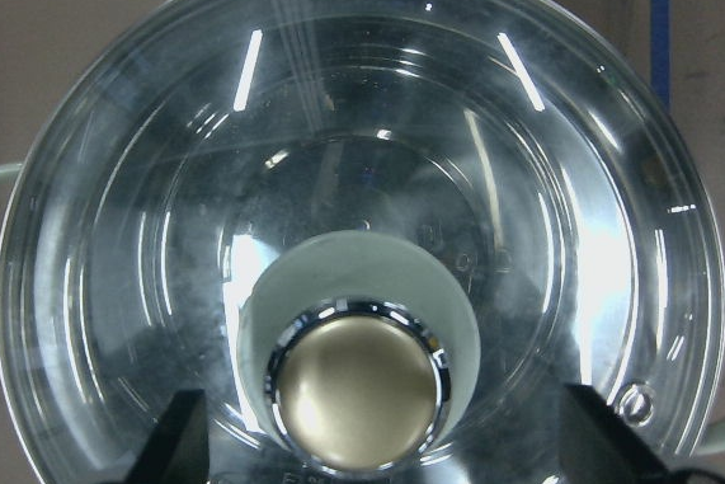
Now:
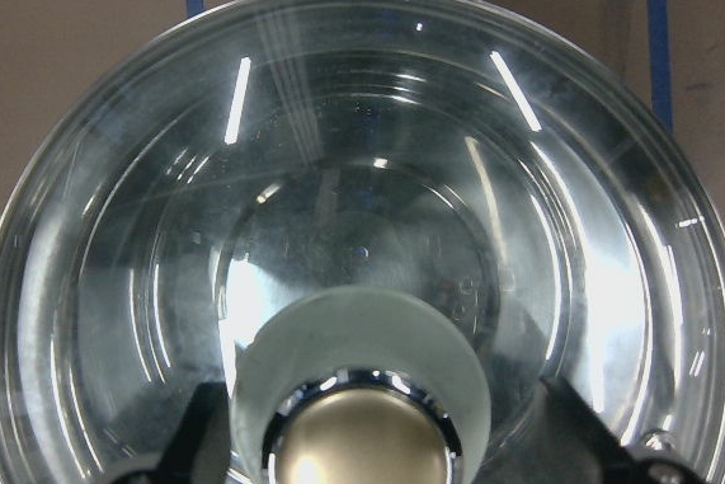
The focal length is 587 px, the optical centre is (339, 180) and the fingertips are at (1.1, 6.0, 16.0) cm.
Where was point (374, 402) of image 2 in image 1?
[372, 330]
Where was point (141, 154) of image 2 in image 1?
[154, 114]
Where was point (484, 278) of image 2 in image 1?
[481, 251]
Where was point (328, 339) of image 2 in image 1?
[328, 276]
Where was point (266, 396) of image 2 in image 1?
[269, 328]
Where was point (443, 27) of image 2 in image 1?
out of view
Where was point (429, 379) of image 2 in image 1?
[425, 318]
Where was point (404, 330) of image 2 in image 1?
[406, 271]
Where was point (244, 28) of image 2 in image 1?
out of view
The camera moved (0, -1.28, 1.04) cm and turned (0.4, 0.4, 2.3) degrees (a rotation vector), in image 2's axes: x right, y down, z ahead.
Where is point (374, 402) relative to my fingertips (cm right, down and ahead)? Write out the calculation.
Match in image 1: (372, 330)
Lens distortion: small
Corrected for the turn = (372, 330) rotated by (-0.4, -0.4, -2.3) degrees = (374, 333)
Disparity in y = 333 − 402 = -69 px
Pixels from centre = 333 − 180 = 153 px
Depth = (focal length × move down − pixels from centre × move ahead) / disparity = (587 × (-1.28) − 153 × 1.04) / (-69) = (-751.36 − 159.12) / (-69) = -910.48 / (-69) = 13.2 cm
Right of the camera = (x − centre x) × depth / focal length = (374 − 339) × 13.2 / 587 = 0.8 cm
Down from the camera = (y − centre y) × depth / focal length = (402 − 180) × 13.2 / 587 = 5.0 cm
From the fingertips = (right, down, depth) − fingertips = (0.8, 5.0, 13.2) − (1.1, 6.0, 16.0) = (-0.3, -1.0, -2.8) cm
Is that point where the fingertips would close? maybe
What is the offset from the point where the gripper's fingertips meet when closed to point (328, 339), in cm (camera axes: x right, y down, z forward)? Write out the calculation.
Match in image 1: (328, 276)
Lens distortion: small
Corrected for the turn = (328, 276) rotated by (-0.4, -0.4, -2.3) degrees = (328, 281)
Disparity in y = 281 − 339 = -58 px
Pixels from centre = 281 − 180 = 101 px
Depth = (focal length × move down − pixels from centre × move ahead) / disparity = (587 × (-1.28) − 101 × 1.04) / (-58) = (-751.36 − 105.04) / (-58) = -856.4 / (-58) = 14.8 cm
Right of the camera = (x − centre x) × depth / focal length = (328 − 339) × 14.8 / 587 = -0.3 cm
Down from the camera = (y − centre y) × depth / focal length = (339 − 180) × 14.8 / 587 = 4.0 cm
From the fingertips = (right, down, depth) − fingertips = (-0.3, 4.0, 14.8) − (1.1, 6.0, 16.0) = (-1.4, -2.0, -1.2) cm
Is that point where the fingertips would close? no
